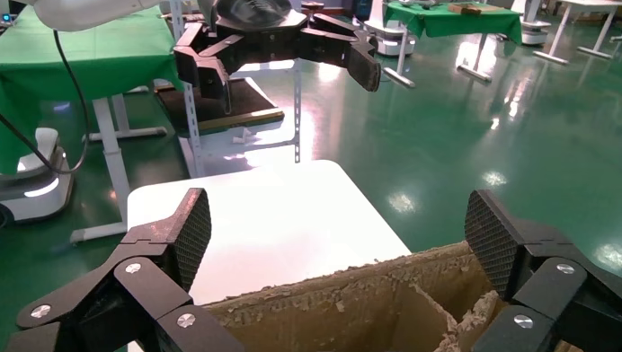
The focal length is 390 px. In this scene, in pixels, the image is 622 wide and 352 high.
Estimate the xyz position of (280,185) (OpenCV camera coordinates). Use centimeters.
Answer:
(-8.2, 2.6, 107.2)

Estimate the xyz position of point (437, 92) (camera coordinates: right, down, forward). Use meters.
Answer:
(1.219, -0.812, 3.774)

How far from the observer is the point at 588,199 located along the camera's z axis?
238.4cm

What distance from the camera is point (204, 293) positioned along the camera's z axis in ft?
2.50

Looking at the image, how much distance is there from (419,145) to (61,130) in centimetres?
251.3

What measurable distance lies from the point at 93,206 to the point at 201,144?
2.232ft

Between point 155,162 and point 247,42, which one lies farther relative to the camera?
point 155,162

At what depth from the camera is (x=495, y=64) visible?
4.62 m

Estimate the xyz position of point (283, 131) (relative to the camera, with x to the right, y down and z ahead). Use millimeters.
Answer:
(-138, -223, 1968)

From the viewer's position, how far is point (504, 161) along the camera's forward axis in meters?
2.73

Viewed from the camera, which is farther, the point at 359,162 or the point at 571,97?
the point at 571,97

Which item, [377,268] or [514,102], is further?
[514,102]

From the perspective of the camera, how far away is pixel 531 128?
3.16 meters

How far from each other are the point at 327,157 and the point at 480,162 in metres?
1.06

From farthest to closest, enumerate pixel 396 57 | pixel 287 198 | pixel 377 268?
pixel 396 57
pixel 287 198
pixel 377 268

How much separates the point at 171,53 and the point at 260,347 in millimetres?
1229

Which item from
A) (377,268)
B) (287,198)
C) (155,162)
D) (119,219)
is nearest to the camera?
(377,268)

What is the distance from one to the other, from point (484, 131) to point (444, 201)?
110.9 centimetres

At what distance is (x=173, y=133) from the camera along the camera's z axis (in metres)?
2.65

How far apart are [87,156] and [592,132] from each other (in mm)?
3748

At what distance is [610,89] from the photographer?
13.213 ft

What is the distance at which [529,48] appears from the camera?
5208 mm

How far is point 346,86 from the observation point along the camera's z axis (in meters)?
3.83
